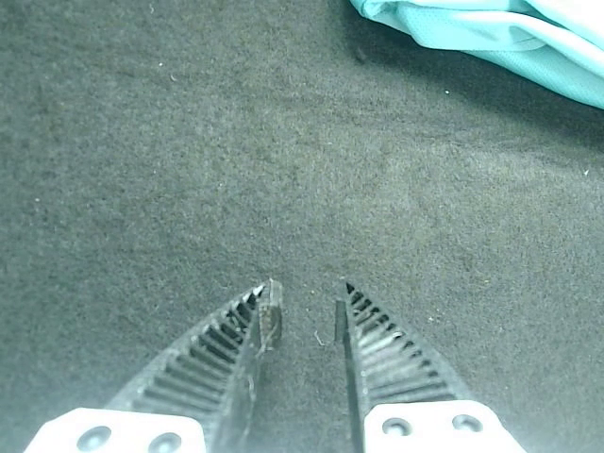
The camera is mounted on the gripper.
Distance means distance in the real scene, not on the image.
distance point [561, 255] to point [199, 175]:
14.1 cm.
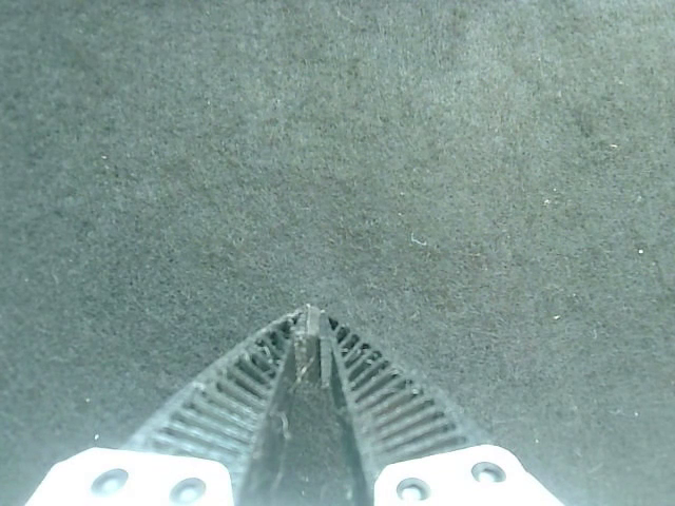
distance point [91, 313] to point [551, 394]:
13.3 cm.
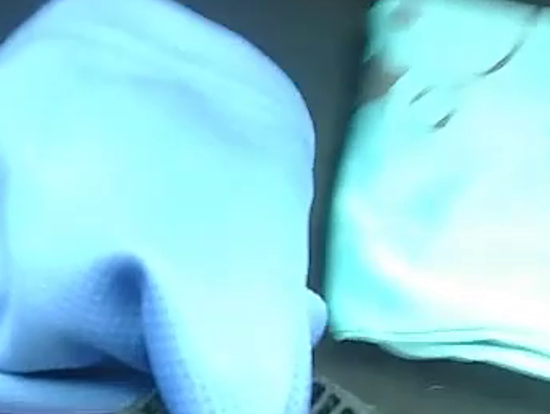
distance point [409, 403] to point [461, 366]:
2.6 cm.
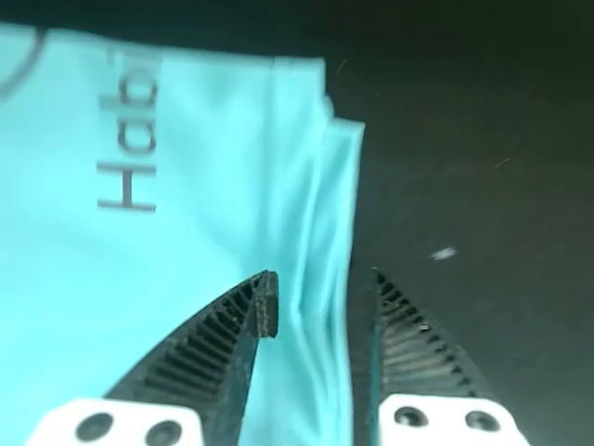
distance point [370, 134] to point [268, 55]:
5.7 cm.
